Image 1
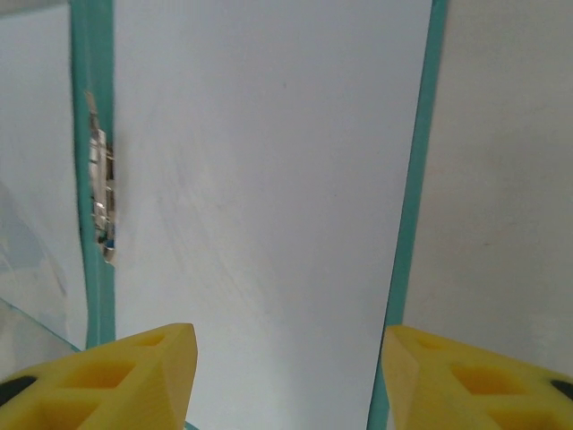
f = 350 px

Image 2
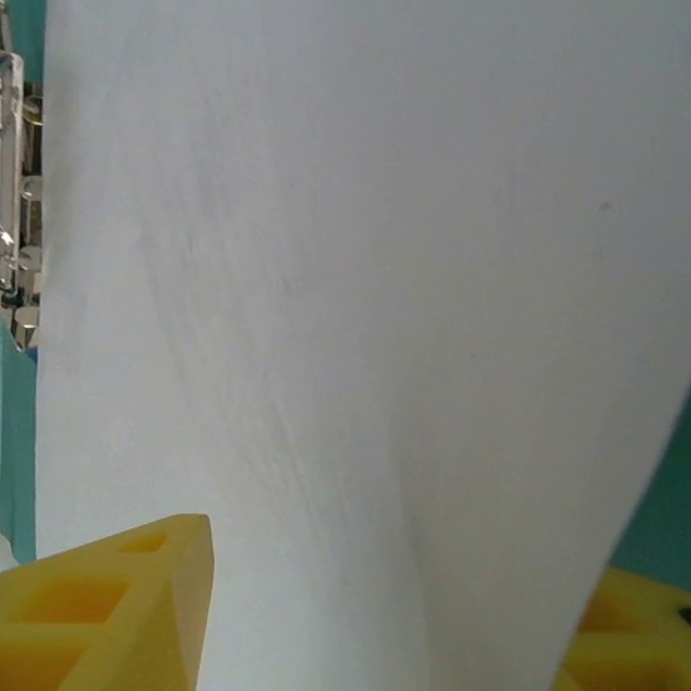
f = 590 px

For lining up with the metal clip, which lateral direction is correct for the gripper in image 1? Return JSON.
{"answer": "left"}
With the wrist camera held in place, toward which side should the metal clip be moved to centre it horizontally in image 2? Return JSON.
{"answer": "right"}
